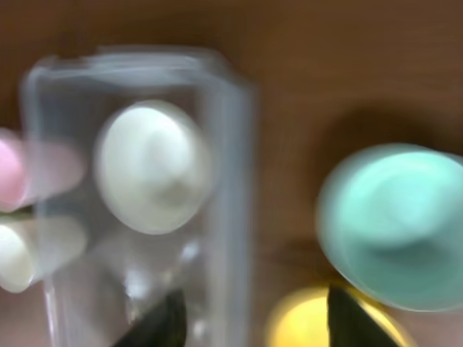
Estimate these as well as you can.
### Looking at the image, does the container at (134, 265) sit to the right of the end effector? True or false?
false

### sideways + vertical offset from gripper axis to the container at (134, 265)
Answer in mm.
Go 144 mm to the left and 192 mm down.

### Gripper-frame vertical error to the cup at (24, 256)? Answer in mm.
The TCP, moving up or down in the tool frame to center on the cup at (24, 256), needs to go 168 mm down.

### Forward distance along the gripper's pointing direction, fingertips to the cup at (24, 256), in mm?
Around 242 mm to go.

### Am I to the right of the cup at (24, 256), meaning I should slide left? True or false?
true

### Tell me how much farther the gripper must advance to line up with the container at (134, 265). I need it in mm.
259 mm in the pointing direction.

